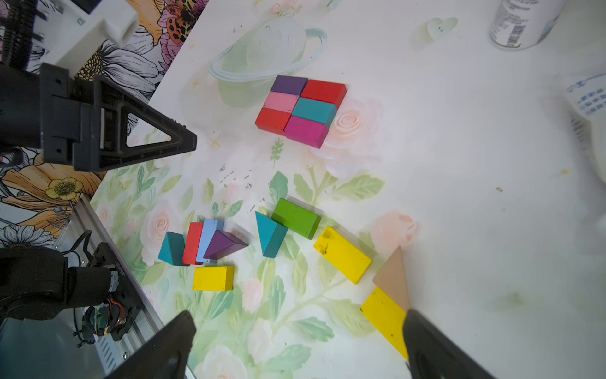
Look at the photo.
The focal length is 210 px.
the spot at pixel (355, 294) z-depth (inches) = 9
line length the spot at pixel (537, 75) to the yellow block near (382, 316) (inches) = 11
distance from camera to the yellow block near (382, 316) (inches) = 8
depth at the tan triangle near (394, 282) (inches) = 8
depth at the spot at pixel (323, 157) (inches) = 11
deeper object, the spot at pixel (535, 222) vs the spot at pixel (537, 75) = spot at pixel (537, 75)
